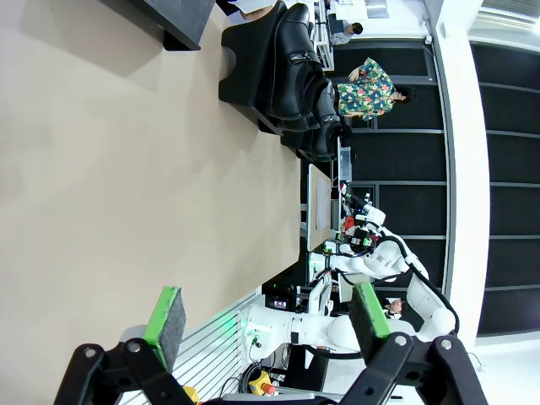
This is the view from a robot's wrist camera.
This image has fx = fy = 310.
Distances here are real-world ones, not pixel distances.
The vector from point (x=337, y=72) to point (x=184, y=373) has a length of 516 cm.
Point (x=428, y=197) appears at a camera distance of 440 cm.
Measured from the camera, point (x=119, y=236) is 31 cm away.
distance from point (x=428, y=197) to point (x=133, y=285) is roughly 488 cm
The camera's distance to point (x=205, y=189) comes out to 50 cm.
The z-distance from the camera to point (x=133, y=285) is 33 cm.
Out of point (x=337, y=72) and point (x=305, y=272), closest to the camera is point (x=305, y=272).
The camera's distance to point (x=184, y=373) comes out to 65 cm.
